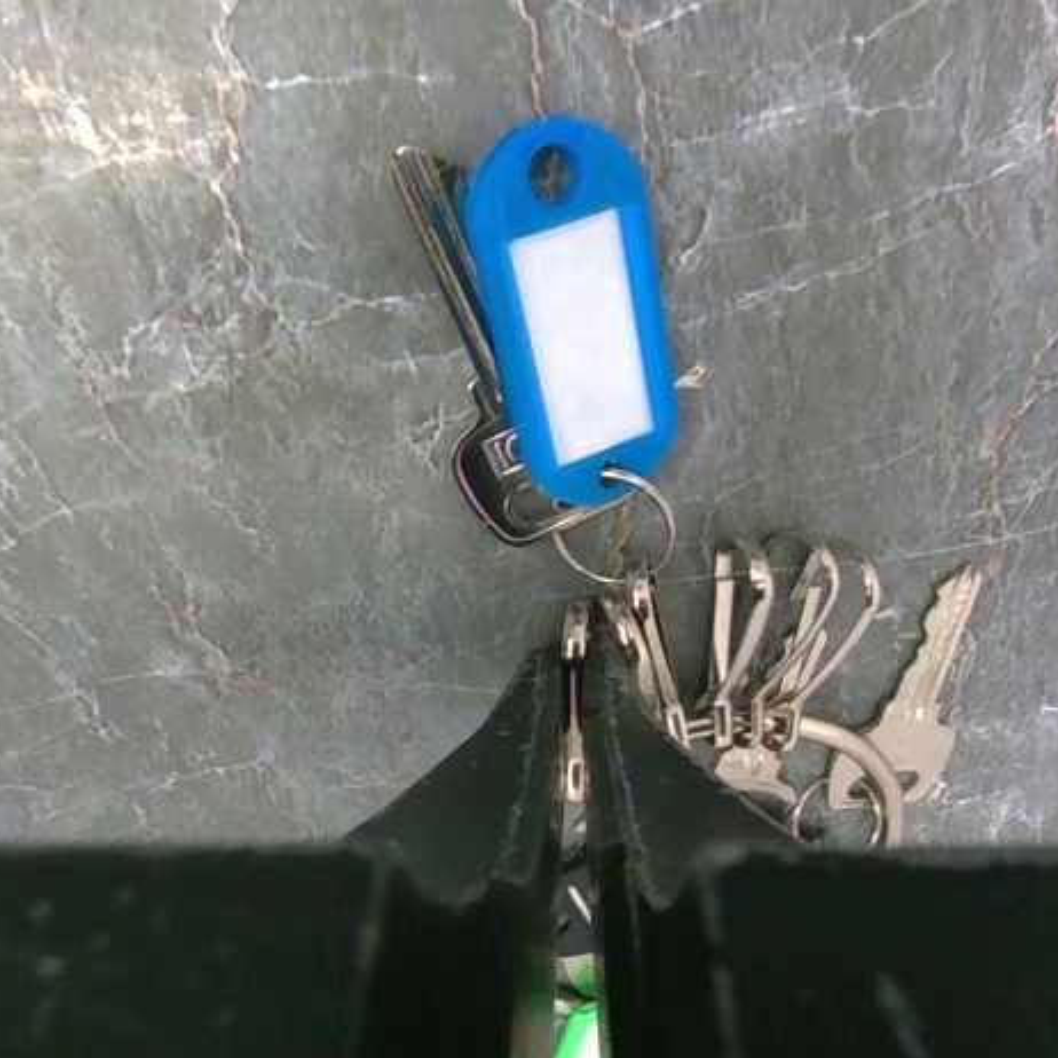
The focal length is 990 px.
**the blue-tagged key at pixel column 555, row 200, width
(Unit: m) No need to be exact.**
0.02 m

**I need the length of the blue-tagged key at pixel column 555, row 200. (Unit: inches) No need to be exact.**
2 in

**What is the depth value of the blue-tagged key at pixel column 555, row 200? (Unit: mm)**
112 mm

